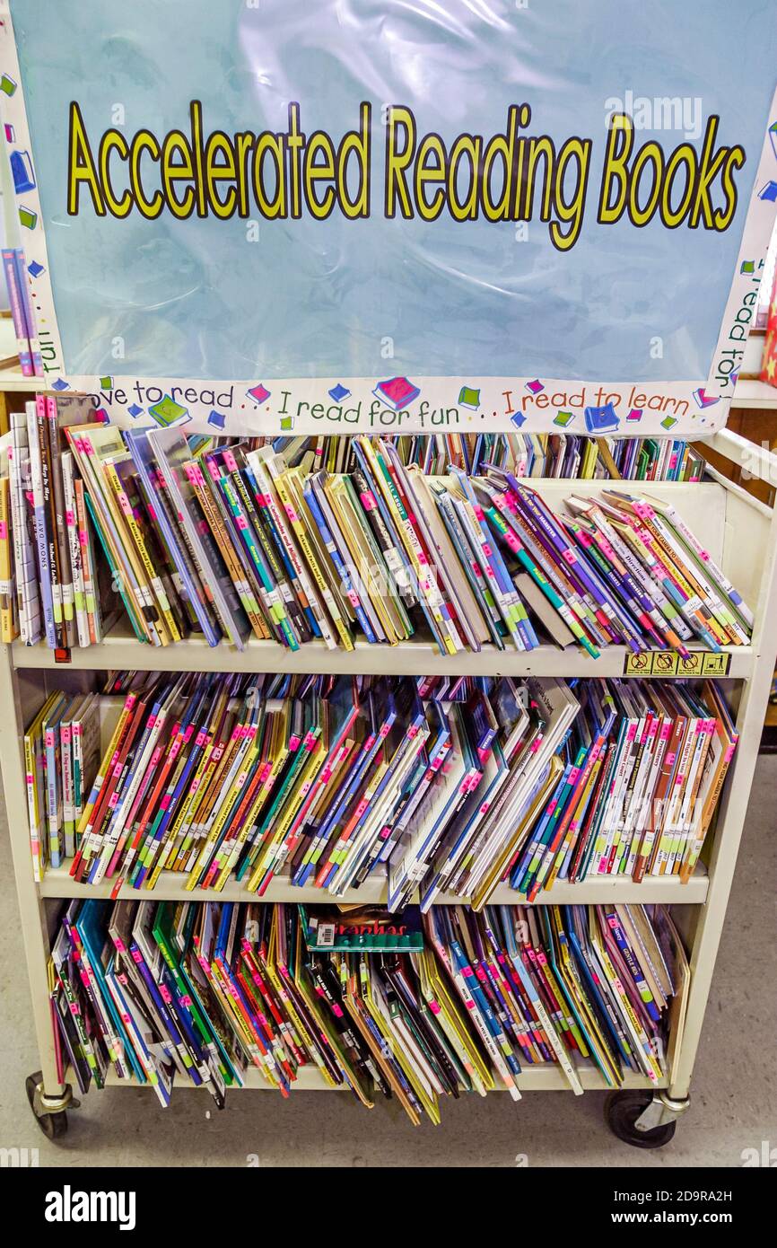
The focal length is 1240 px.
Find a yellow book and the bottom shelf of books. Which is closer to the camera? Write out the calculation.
Yellow book: at (409, 544), depth ≈ 121.0 cm
Bottom shelf of books: at (365, 1000), depth ≈ 138.2 cm
Comparison: 121.0 < 138.2
Closer: yellow book
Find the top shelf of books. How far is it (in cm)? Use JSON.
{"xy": [379, 661], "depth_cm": 125.3}
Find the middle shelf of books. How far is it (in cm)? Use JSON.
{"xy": [371, 784], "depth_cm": 130.1}
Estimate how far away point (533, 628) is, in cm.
127.5
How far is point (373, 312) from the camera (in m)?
1.225
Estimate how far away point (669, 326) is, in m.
1.231
